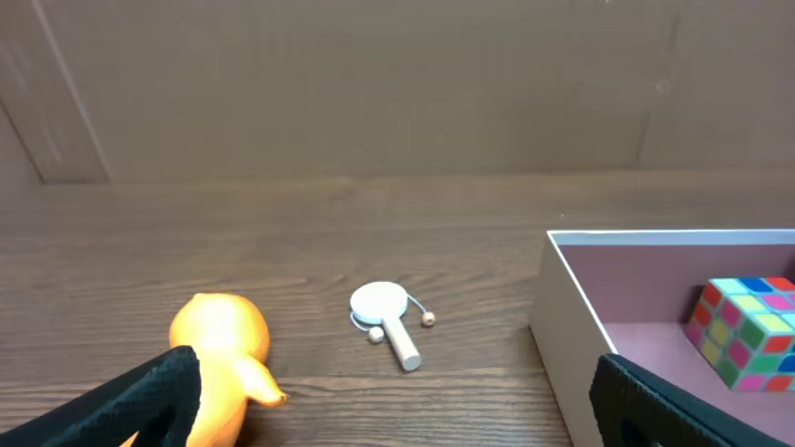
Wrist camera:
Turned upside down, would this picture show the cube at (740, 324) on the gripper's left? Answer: Yes
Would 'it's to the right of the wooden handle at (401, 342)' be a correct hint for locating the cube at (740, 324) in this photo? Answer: Yes
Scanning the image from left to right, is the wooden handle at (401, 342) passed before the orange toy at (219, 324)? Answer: No
